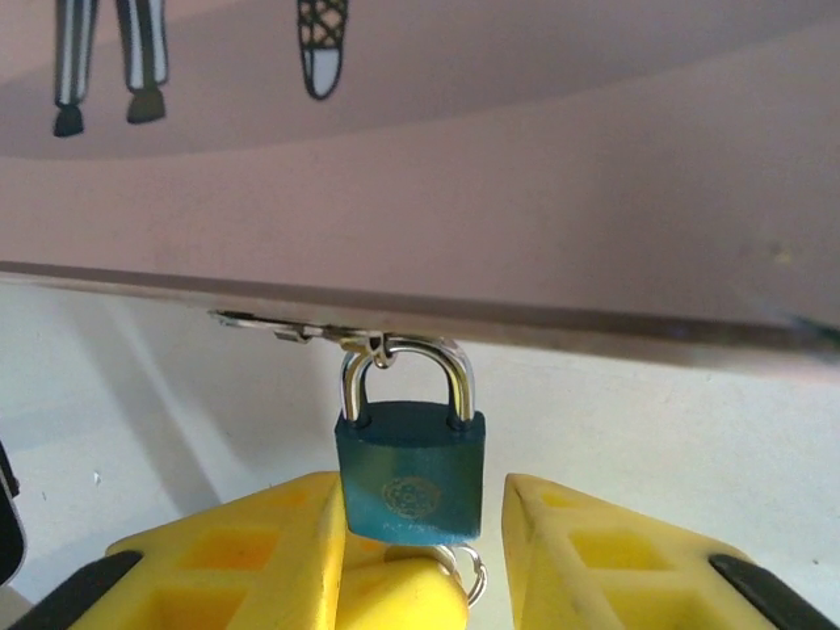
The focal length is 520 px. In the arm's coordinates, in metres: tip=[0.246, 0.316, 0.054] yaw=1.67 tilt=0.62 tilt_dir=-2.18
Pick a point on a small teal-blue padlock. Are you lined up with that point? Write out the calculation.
Small teal-blue padlock: pixel (410, 473)
Spot straight below the gripper: (424, 499)
Gap right in the image ≈ 0.001 m
Gap up in the image ≈ 0.008 m
Image right, in the arm's axes = (cos(yaw), sin(yaw)) = (cos(1.67), sin(1.67)) = (-0.099, 0.995)
Image up, in the arm's axes = (-sin(yaw), cos(yaw)) = (-0.995, -0.099)
Move = gap right × image right + gap up × image up = 0.001 × (-0.099, 0.995) + 0.008 × (-0.995, -0.099) = (-0.008, 0.000) m
Target = tip + move = (0.246, 0.316) + (-0.008, 0.000) = (0.238, 0.316) m
Length of the move = √((-0.008)² + 0.000²) = 0.008 m
Lined up (within 0.02 m)? 0.008 < 0.02, so yes
